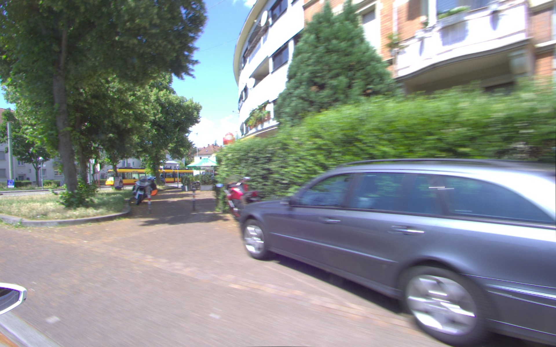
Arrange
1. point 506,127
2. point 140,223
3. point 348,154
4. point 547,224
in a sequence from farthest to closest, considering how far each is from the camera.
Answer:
point 140,223, point 348,154, point 506,127, point 547,224

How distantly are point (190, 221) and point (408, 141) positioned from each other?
5.88 m

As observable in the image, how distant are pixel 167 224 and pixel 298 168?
4031 millimetres

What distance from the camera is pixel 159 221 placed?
8.19 meters

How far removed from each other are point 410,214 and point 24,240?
7.76m

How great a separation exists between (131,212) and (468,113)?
9.96 meters

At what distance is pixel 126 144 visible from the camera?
1610 centimetres

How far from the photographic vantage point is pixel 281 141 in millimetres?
6757

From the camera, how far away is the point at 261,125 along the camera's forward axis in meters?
18.9

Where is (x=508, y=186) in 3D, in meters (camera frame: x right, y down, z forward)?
(1.75, 0.06, 2.16)

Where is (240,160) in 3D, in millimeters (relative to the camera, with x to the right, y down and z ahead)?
(-1101, -502, 8234)

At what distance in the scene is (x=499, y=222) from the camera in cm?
219

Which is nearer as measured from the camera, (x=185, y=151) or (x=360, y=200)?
(x=360, y=200)

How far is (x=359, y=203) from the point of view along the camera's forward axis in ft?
10.3

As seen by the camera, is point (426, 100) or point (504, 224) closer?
point (504, 224)

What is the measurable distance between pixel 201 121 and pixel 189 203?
19850 millimetres

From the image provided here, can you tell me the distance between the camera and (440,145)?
13.6ft

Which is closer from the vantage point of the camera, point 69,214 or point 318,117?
point 318,117

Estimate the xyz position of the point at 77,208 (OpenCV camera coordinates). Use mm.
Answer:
(-6108, 856, 8661)

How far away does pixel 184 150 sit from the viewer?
3053 cm

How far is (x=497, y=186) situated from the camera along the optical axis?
223cm

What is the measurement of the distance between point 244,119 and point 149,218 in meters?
16.4

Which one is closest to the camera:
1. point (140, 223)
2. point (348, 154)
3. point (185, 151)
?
point (348, 154)
